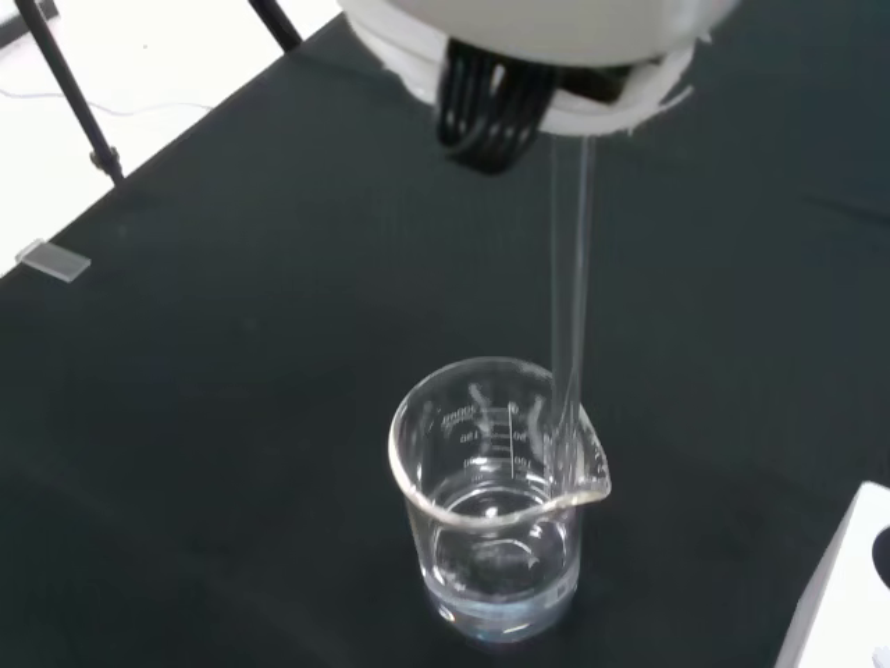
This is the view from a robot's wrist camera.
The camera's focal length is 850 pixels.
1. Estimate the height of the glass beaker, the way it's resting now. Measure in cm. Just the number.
9.6
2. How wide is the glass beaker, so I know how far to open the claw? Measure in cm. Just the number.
7.1
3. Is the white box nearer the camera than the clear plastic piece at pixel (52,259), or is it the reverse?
white box
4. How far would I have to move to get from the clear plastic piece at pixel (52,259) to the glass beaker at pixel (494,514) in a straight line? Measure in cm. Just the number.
31.9
